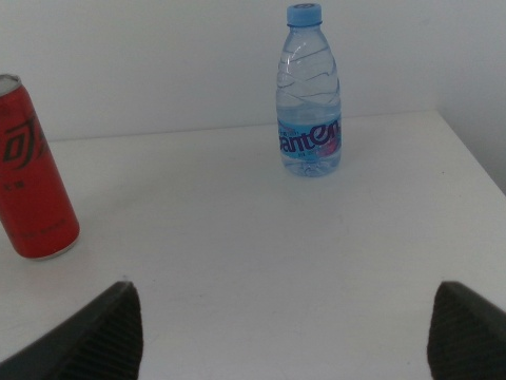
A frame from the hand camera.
* **the can @ (17,168) offset left or right of the fingertips (m; use signs: + is left):** 0.194
* **remaining gripper advance to the can @ (17,168) (m):** 0.249
